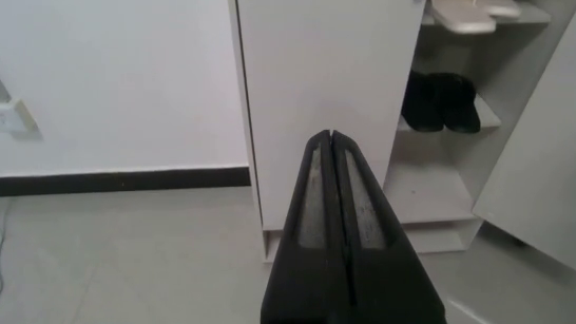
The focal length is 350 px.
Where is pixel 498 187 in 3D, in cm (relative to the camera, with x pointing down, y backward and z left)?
(5.1, -68.3, -42.7)

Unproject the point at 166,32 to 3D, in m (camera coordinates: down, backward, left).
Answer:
(-0.269, -0.724, 0.251)

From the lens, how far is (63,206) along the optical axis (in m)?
0.985

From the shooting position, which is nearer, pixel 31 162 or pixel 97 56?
pixel 97 56

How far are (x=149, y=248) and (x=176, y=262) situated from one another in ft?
0.283

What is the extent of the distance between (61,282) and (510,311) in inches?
40.94

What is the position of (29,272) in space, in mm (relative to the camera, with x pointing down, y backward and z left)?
(265, -858, 619)

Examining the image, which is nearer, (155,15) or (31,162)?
(155,15)

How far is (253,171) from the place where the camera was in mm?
608

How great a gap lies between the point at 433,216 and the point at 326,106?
41.5 cm

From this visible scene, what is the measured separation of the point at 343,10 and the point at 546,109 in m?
0.391

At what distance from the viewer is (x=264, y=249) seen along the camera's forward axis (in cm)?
79.6

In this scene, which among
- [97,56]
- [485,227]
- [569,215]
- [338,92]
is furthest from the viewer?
[485,227]

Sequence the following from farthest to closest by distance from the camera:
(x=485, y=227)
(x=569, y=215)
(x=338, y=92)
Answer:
(x=485, y=227) → (x=569, y=215) → (x=338, y=92)

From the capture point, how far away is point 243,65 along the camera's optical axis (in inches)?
18.54

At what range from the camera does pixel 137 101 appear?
82.9 cm

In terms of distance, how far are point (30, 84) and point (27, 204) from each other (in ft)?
1.265

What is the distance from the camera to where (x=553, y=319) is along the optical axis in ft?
2.489

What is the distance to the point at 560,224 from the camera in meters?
0.636

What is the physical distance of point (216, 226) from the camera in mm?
928

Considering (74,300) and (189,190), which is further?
(189,190)

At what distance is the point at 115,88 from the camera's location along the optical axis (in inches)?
31.66

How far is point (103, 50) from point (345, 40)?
0.547 meters
